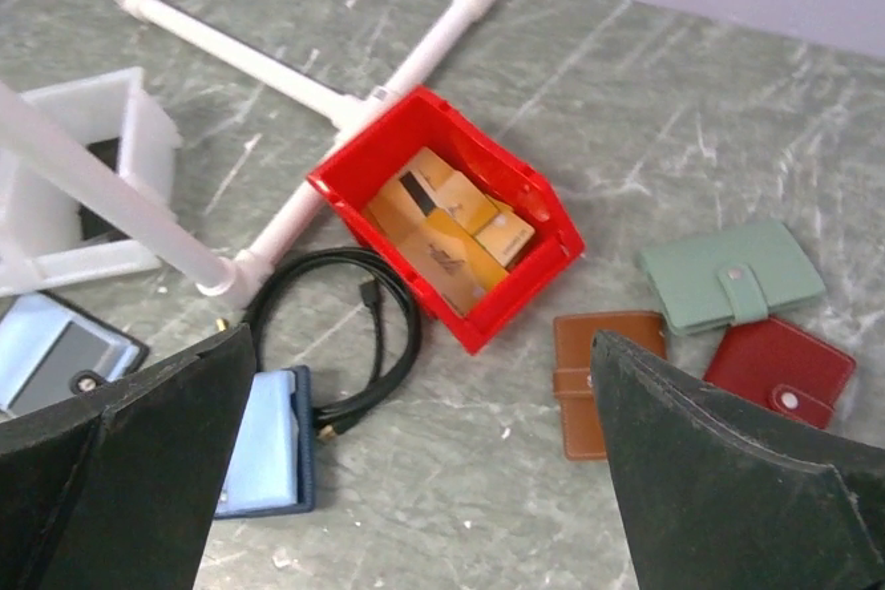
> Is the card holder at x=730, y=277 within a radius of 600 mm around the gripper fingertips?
Yep.
